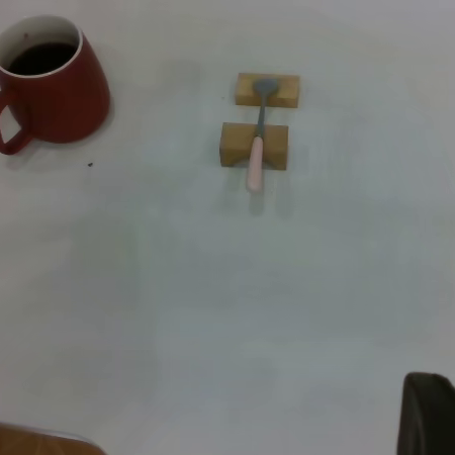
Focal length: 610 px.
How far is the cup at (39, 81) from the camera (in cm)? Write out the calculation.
Actual span ~ 9.2 cm
Endpoints: (0, 90), (101, 68)
Span in pixels = sqrt((101 - 0)**2 + (90 - 68)**2) = 103 px
Depth = focal length * actual span / span in pixels = 610 * 9.2 / 103 = 54.5 cm
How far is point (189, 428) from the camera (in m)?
0.452
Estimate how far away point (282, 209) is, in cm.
54.3
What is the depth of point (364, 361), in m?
0.472
